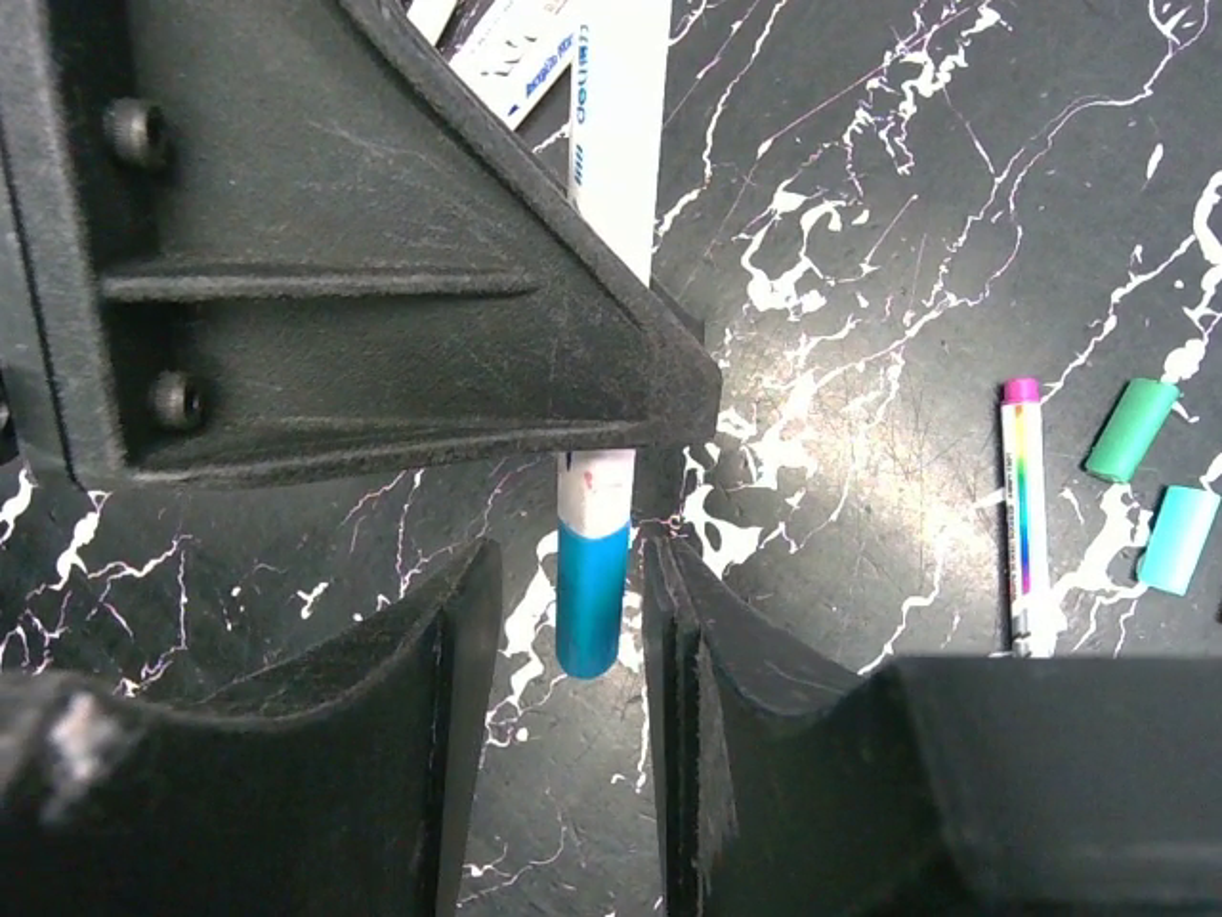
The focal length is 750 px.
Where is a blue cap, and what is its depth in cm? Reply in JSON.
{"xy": [1186, 516], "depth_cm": 21.2}
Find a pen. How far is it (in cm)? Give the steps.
Location: (1020, 405)
Edges: (1020, 378), (1030, 627)
Size in the image = sqrt((1030 - 1020)^2 + (627 - 378)^2) = 249 px
Physical size ≈ 7.3 cm
Distance from the camera = focal length * physical size / size in the image = 750 * 7.3 / 249 = 22.0 cm
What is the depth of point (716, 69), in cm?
24.8
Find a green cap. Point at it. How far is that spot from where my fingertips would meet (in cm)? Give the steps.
Where the fingertips would meet: pixel (571, 550), depth ≈ 14.9 cm
Green cap: pixel (1148, 400), depth ≈ 21.3 cm
Forward = object depth - fingertip depth = 21.3 - 14.9 = 6.4 cm
Right of the fingertips ≈ 16.2 cm
Down from the fingertips ≈ -3.6 cm
Total distance = sqrt(forward^2 + right^2 + down^2) = sqrt(6.4^2 + 16.2^2 + (-3.6)^2) = 17.8 cm
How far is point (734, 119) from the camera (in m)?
0.247
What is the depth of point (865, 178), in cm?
23.8
